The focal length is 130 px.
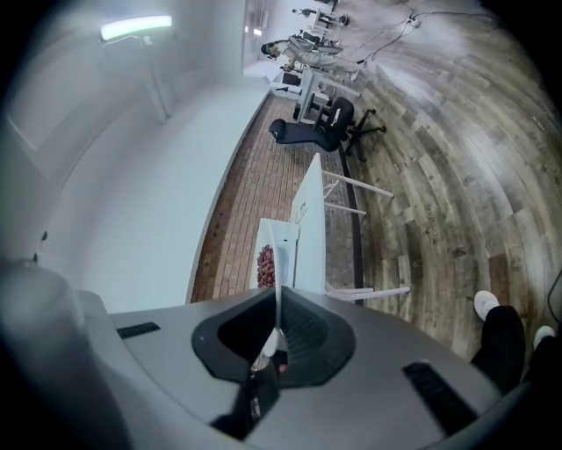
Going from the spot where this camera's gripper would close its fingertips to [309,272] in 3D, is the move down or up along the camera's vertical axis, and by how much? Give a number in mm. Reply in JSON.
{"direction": "down", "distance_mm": 160}

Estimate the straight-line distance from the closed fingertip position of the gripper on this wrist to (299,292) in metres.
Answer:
0.024

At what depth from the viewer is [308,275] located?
56.7cm

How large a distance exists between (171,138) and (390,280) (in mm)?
2612

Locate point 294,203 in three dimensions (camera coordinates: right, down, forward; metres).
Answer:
(0.101, -0.171, 1.068)

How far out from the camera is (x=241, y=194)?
1190mm

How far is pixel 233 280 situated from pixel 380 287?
3.803 feet

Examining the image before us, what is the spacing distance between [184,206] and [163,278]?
552 mm

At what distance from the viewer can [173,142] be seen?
44.52 inches

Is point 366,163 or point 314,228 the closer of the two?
point 314,228

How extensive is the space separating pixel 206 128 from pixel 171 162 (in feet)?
2.039

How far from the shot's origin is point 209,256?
95.2 cm

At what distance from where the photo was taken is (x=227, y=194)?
3.825 ft

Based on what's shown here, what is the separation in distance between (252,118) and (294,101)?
4.717ft

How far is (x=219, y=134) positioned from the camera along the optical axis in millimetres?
1272

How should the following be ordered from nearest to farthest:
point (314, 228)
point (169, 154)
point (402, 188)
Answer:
1. point (314, 228)
2. point (402, 188)
3. point (169, 154)

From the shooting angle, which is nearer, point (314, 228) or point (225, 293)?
point (314, 228)

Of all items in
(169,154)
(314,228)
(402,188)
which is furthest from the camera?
(169,154)

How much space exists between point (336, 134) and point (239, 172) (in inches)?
41.53

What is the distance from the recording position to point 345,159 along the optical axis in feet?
5.409

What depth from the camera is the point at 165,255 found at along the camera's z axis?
75.6 centimetres

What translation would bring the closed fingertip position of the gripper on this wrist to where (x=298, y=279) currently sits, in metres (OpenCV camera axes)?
(0.094, 0.245, 0.588)

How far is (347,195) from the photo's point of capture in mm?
1413

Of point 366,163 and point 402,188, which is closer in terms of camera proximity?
point 402,188

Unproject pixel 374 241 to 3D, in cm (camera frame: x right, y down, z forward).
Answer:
(81.7, 14.9, 103.7)

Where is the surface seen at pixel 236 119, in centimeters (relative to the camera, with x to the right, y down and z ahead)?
(-59.9, -138.8, 143.3)

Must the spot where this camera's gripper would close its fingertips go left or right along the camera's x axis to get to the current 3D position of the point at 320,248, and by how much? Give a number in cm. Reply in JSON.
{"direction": "right", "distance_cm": 15.6}
